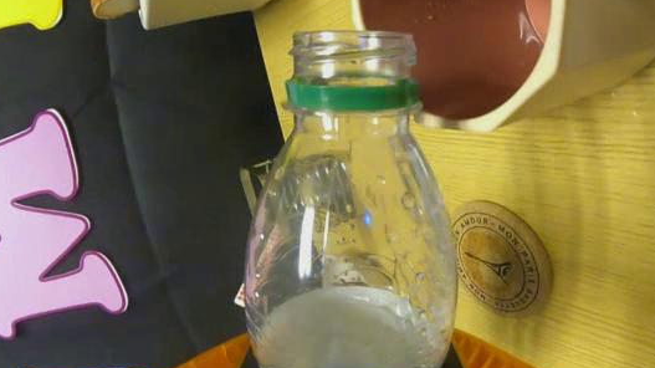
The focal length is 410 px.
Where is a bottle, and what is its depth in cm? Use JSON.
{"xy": [348, 245], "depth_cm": 8.8}
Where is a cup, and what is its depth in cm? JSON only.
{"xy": [502, 34], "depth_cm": 13.8}
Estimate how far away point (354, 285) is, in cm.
8.9
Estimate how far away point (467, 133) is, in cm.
24.4
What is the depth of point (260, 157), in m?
0.597
